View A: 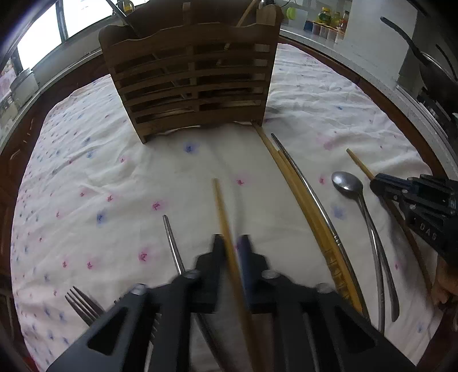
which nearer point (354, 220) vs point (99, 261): point (99, 261)
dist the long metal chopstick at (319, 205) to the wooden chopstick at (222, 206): 8.4cm
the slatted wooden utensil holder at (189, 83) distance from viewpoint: 13.2cm
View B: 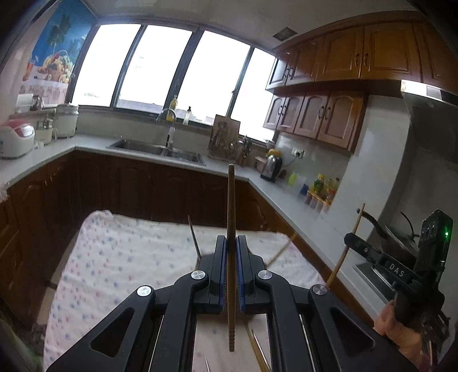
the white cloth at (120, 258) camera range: 35.7cm
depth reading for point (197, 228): 57.9cm
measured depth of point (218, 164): 152.3cm
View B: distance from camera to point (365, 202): 76.0cm
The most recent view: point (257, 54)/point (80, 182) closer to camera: point (80, 182)
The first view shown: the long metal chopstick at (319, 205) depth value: 14.2cm
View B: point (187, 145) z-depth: 167.2cm
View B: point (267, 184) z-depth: 134.6cm
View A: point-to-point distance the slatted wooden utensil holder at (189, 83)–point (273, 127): 10.6cm
